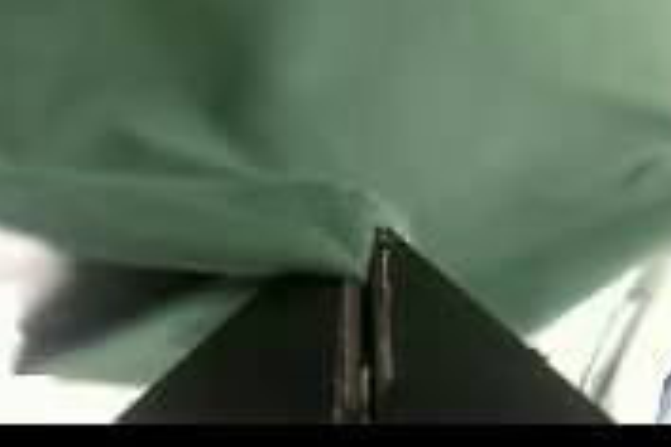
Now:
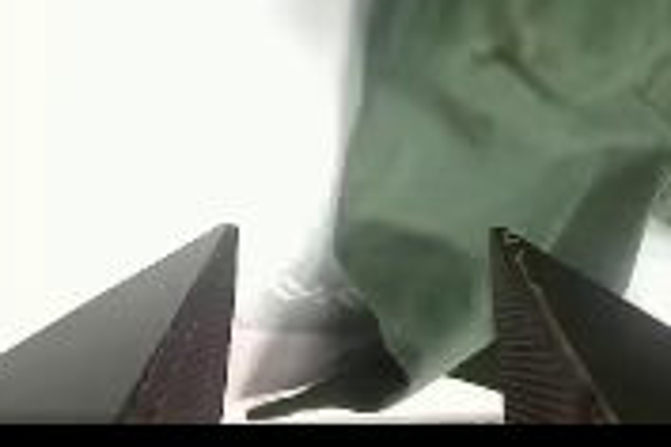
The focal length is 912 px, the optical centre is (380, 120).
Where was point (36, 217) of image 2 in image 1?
out of view
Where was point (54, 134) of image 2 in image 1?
out of view
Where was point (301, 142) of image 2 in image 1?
out of view
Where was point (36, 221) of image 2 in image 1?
out of view
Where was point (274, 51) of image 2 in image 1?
out of view
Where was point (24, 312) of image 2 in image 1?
out of view
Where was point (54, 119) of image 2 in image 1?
out of view
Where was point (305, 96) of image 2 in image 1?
out of view
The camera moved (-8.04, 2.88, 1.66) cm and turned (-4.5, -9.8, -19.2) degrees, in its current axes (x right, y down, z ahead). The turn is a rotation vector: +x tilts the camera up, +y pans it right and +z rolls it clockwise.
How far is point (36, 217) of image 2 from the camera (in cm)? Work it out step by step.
Same point in image 1: out of view, so can't triangulate
Depth ~ 21.1 cm
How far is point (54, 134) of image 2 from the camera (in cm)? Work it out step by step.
Same point in image 1: out of view, so can't triangulate
Depth ~ 19.8 cm
